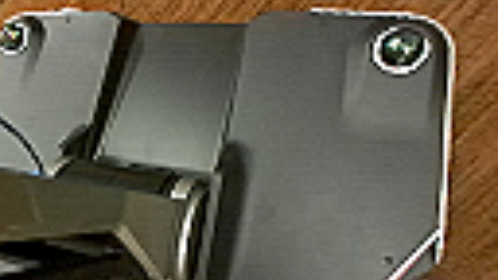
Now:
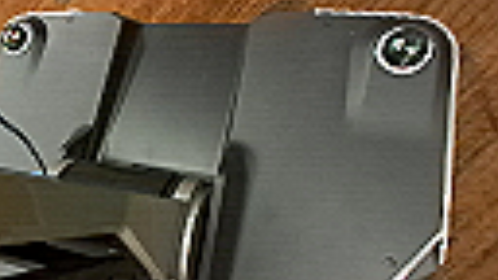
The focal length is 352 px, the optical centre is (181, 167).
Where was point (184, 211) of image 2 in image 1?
[181, 211]
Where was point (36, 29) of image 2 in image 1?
[33, 29]
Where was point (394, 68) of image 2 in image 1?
[391, 67]
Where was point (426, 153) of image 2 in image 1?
[422, 152]
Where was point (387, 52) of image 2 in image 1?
[383, 52]
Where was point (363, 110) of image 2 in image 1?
[360, 110]
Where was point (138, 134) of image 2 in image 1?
[135, 133]
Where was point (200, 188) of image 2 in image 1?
[196, 188]
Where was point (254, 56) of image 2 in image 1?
[252, 56]
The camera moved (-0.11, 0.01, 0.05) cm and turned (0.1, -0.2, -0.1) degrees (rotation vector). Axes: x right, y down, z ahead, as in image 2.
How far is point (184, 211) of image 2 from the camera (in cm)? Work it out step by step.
Same point in image 1: (181, 211)
Lens distortion: small
Without the rotation = (181, 211) rotated by (-0.1, 0.2, 0.1) degrees = (182, 212)
Parallax in x = 182 - 184 = -2 px, too small to triangulate
Depth ≈ 33.0 cm
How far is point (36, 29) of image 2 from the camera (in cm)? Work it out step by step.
Same point in image 1: (33, 29)
Lens distortion: small
Without the rotation = (33, 29) rotated by (-0.1, 0.2, 0.1) degrees = (35, 30)
Parallax in x = 35 - 36 = -1 px, too small to triangulate
Depth ≈ 54.9 cm
